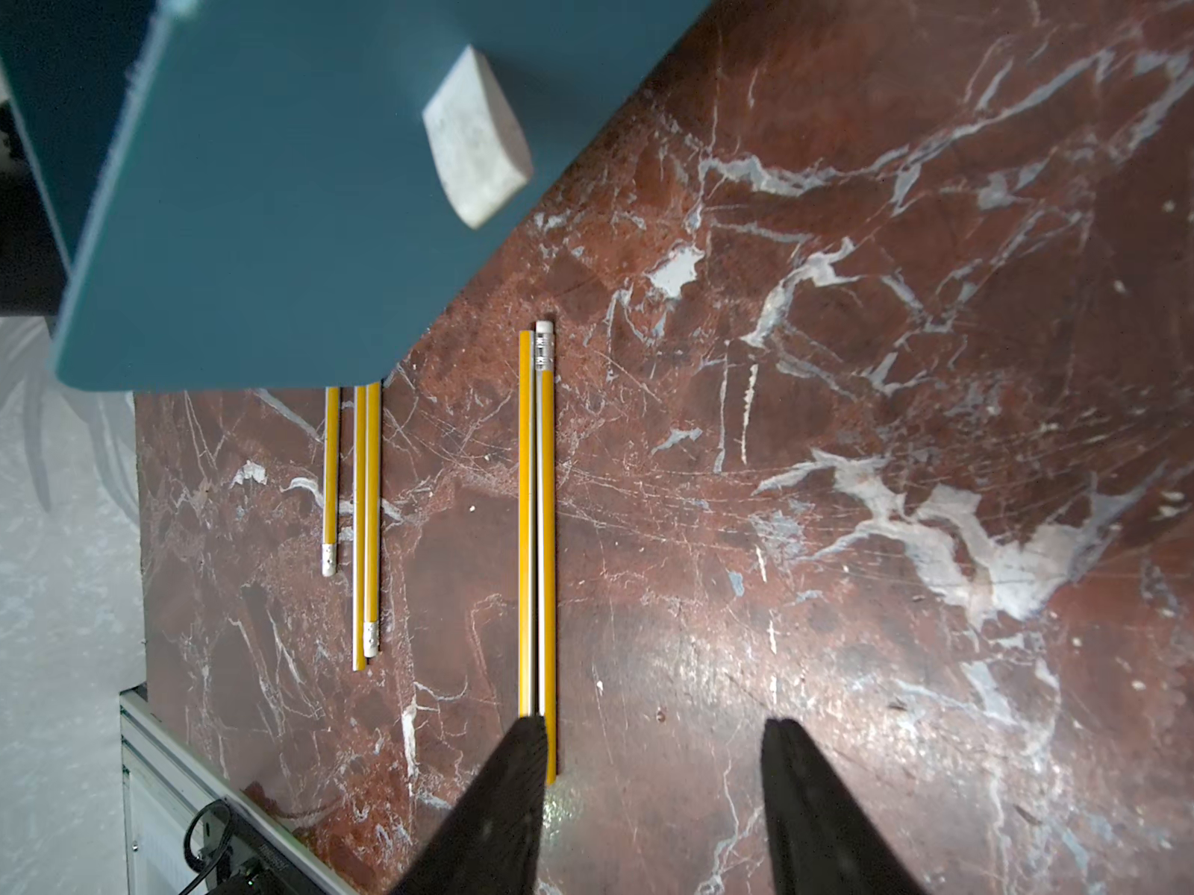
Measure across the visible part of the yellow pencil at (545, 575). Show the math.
True span ≈ 19.0 cm
Edges: (543, 321), (547, 784)
Span in pixels = sqrt((547 - 543)^2 + (784 - 321)^2) = 463 px
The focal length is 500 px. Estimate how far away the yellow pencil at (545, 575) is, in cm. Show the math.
Distance from the camera = focal length * true span / span in pixels = 500 * 19.0 / 463 = 20.5 cm
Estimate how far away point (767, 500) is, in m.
0.173
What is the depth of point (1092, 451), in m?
0.130
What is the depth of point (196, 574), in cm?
40.6
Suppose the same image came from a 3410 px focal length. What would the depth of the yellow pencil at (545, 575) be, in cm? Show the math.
Distance from the camera = focal length * true span / span in pixels = 3410 * 19.0 / 463 = 139.9 cm
